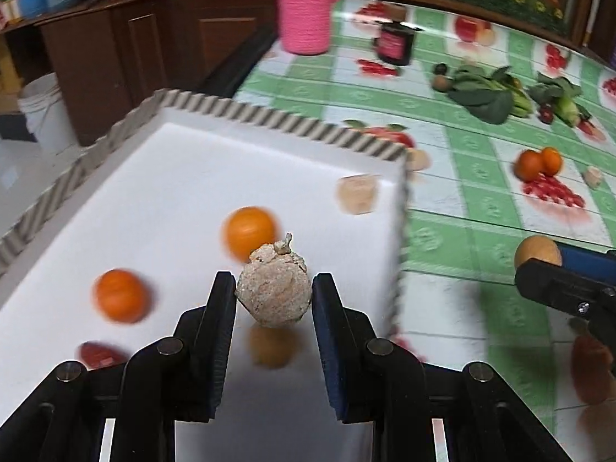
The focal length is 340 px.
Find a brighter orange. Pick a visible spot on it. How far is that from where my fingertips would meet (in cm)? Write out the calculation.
Where the fingertips would meet: pixel (271, 292), depth ≈ 13.1 cm
Brighter orange: pixel (250, 227), depth ≈ 19.2 cm
Ahead = object depth - fingertip depth = 19.2 - 13.1 = 6.1 cm
Right of the fingertips ≈ -1.2 cm
Down from the fingertips ≈ -2.1 cm
Straight-line distance = √(ahead² + right² + down²) = √(6.1² + (-1.2)² + (-2.1)²) = 6.6 cm
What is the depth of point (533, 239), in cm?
12.8
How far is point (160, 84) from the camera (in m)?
1.42
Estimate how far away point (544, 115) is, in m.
0.36
